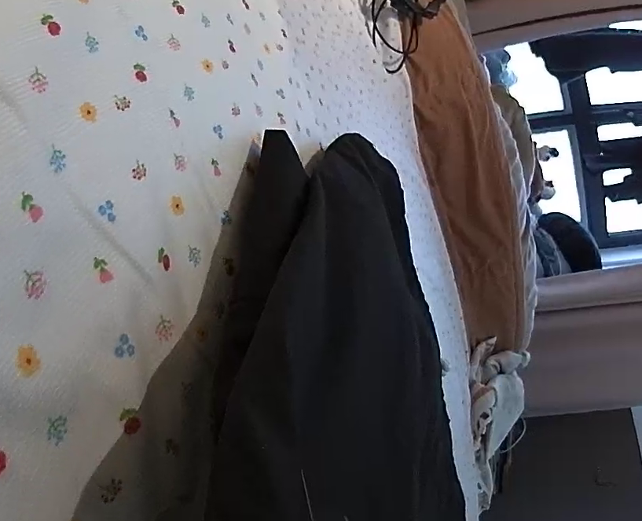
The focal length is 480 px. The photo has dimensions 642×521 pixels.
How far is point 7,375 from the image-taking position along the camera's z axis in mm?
87

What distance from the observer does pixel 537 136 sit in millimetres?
2427

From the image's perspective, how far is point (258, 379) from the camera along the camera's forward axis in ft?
0.418

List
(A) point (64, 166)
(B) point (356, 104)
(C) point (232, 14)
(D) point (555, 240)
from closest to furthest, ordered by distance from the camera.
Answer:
1. (A) point (64, 166)
2. (C) point (232, 14)
3. (B) point (356, 104)
4. (D) point (555, 240)

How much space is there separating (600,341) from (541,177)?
0.931 meters

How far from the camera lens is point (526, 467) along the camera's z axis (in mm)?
1907

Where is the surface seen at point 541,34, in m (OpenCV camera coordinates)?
(0.740, -0.761, 1.345)

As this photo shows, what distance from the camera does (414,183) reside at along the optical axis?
699mm

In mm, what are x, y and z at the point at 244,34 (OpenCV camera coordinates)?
(-37, -127, 246)

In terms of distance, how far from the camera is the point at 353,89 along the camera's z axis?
1.568ft

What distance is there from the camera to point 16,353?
9.0 centimetres

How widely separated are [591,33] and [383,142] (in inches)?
69.37

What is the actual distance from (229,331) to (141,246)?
46 mm

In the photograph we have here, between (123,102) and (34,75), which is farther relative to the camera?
(123,102)

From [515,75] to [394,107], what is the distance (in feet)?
5.601

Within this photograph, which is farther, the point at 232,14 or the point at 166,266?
the point at 232,14

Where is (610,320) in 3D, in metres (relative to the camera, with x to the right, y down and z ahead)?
(1.190, 0.186, 1.700)

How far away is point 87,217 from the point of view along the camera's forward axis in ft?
0.396

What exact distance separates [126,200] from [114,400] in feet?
0.197

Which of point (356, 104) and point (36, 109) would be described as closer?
point (36, 109)

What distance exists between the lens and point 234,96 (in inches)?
8.60

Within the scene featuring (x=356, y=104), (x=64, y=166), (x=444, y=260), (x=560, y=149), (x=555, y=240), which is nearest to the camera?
(x=64, y=166)
